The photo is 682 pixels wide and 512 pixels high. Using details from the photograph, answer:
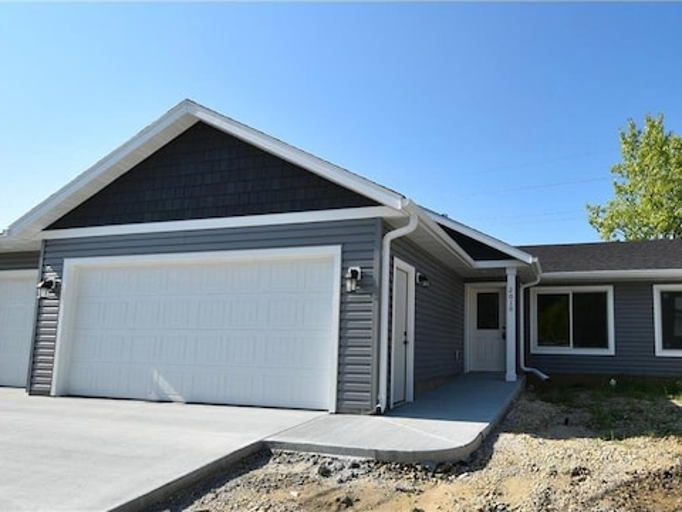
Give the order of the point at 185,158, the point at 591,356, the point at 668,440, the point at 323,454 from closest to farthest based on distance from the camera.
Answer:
the point at 323,454, the point at 668,440, the point at 185,158, the point at 591,356

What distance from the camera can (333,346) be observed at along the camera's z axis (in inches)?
292

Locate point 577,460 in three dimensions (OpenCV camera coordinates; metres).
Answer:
(2.21, 1.90, 5.32)

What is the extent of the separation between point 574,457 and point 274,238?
461cm

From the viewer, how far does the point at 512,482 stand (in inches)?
186

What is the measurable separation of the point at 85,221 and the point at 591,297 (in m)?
10.8

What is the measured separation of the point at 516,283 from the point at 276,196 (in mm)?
6489

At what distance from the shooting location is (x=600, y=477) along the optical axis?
4.79 meters

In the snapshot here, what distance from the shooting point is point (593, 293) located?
43.3ft

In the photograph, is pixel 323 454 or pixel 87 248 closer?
pixel 323 454

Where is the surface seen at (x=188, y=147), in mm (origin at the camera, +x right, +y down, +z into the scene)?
(-2343, -1668, 8841)

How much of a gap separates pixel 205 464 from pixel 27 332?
7.66 m

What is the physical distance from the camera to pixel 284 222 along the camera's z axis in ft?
26.1

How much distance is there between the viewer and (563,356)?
13.2 meters

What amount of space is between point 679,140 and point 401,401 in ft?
78.1

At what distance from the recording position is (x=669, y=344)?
12.5 meters

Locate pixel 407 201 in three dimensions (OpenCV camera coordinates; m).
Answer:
(0.80, -0.66, 6.91)

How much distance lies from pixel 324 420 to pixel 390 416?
90 centimetres

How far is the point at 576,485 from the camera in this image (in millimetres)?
4574

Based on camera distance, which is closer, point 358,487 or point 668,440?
point 358,487

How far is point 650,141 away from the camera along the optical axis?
26164 millimetres

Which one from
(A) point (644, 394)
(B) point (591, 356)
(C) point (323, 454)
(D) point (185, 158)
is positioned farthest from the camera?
(B) point (591, 356)
